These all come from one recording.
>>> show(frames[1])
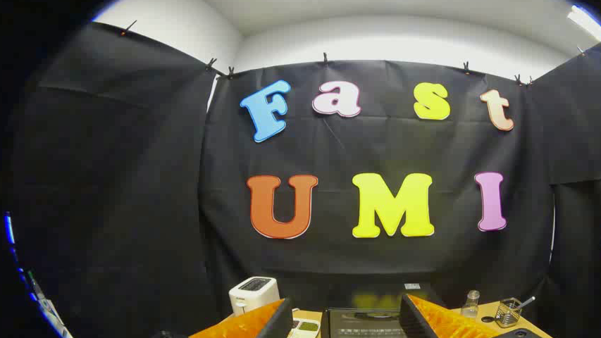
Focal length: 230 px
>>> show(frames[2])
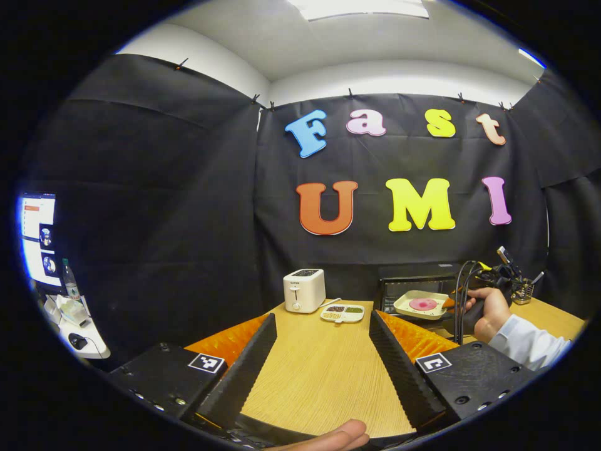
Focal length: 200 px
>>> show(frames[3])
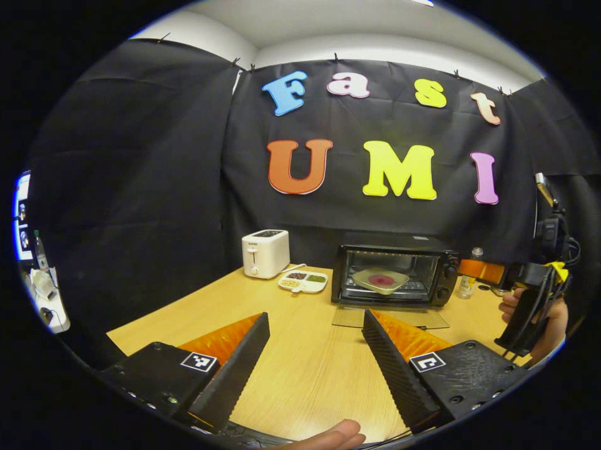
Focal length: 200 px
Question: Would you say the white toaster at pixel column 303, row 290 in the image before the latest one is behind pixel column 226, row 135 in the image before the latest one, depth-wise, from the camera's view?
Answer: nope

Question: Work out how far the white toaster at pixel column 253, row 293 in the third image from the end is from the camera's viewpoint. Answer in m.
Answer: 0.599

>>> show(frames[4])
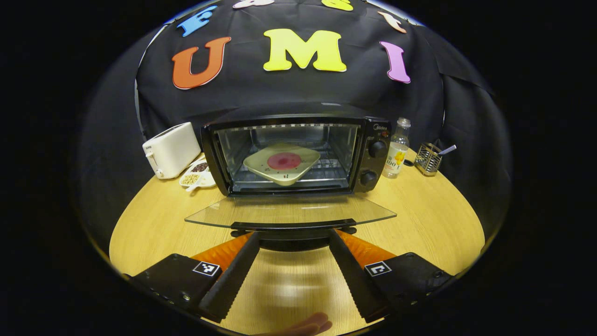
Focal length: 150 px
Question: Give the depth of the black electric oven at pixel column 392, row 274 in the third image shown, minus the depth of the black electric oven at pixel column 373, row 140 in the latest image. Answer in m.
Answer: 0.302

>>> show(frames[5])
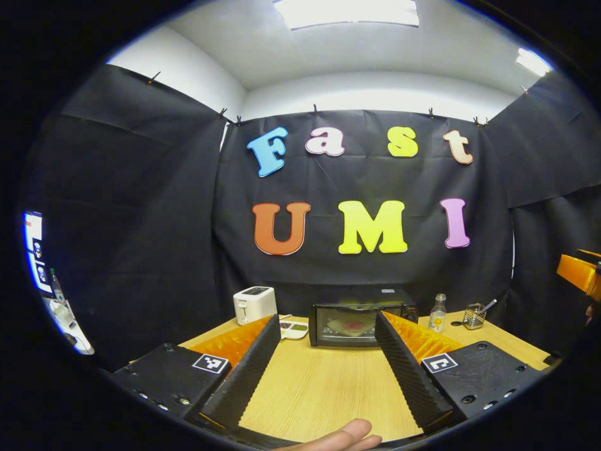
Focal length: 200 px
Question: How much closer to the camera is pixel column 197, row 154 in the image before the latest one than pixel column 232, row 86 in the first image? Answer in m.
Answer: 0.645

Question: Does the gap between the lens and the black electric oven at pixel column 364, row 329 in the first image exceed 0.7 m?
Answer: nope

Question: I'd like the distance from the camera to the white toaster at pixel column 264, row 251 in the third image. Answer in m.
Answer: 0.626

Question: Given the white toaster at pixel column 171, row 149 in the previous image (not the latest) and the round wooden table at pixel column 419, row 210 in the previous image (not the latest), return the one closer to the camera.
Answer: round wooden table

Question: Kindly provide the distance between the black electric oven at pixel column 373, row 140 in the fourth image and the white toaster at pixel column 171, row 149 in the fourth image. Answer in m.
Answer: 0.525

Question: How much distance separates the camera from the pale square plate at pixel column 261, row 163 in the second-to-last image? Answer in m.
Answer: 0.312

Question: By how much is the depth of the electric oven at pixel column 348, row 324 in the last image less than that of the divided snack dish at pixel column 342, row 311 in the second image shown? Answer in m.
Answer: 0.106

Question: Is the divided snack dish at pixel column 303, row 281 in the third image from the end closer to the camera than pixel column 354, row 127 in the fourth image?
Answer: nope

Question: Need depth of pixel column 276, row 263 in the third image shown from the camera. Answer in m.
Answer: 0.672

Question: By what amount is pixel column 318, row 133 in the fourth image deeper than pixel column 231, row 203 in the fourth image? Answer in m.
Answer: 0.138

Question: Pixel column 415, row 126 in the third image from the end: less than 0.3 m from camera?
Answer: nope

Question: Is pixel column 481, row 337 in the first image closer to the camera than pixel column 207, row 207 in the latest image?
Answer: yep

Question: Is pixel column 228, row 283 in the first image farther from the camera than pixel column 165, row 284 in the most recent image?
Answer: yep

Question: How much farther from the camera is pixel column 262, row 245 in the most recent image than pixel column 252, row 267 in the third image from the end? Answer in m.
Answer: 0.354

